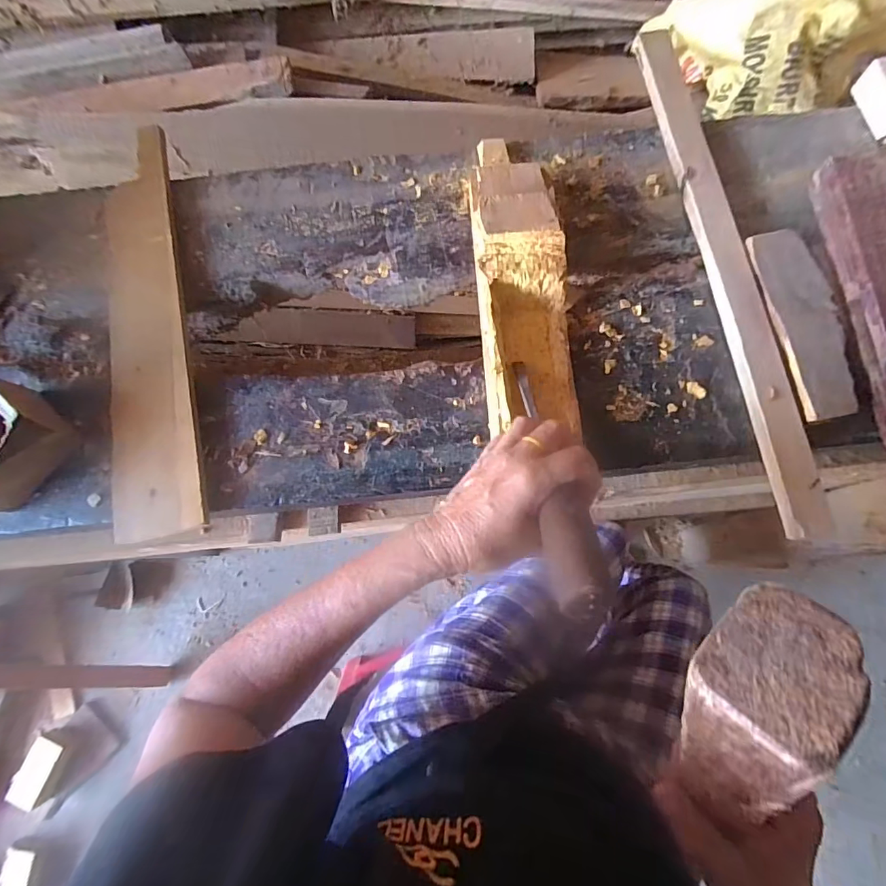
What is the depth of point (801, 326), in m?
0.447
